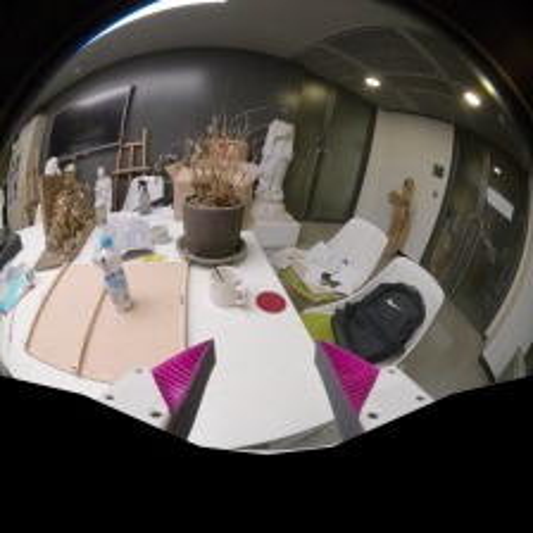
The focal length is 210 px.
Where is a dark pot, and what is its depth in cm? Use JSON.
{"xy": [210, 231], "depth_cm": 65.3}
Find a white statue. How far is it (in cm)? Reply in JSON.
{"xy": [279, 153], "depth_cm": 212.4}
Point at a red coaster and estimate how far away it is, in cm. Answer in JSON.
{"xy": [270, 303], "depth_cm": 60.0}
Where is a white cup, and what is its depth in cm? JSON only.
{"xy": [229, 291], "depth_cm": 52.8}
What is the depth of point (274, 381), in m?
0.389
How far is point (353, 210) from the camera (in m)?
3.991
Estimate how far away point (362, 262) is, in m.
1.278
